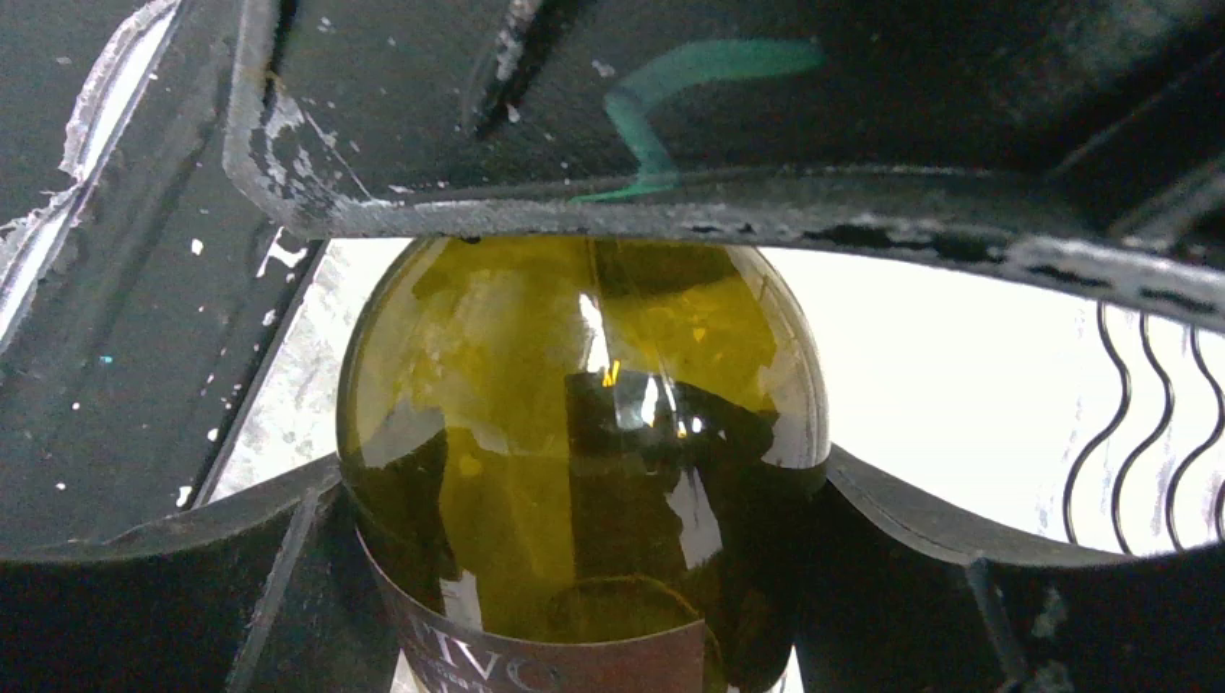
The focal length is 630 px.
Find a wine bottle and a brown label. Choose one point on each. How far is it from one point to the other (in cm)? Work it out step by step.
Wine bottle: pixel (584, 422), depth ~ 6.8 cm
Brown label: pixel (465, 660), depth ~ 7.8 cm
Offset across the image ~ 3.5 cm
Depth offset = 7.8 - 6.8 = 1.0 cm
Total distance = sqrt(offset across the image**2 + depth offset**2) = sqrt(3.5**2 + 1.0**2) = 3.6 cm
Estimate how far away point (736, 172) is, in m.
0.048
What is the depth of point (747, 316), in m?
0.077
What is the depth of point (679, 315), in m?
0.073
